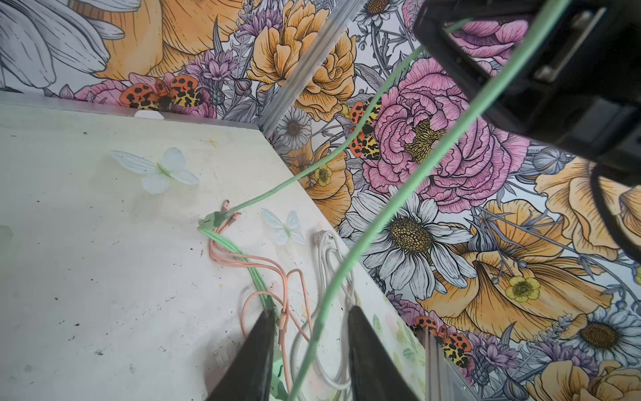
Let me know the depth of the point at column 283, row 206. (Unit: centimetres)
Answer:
52.2
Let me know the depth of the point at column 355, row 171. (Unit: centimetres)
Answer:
64.5
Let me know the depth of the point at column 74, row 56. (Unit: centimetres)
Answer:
31.1
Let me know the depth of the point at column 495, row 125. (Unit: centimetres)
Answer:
12.7
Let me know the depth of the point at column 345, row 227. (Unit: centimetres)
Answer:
68.5
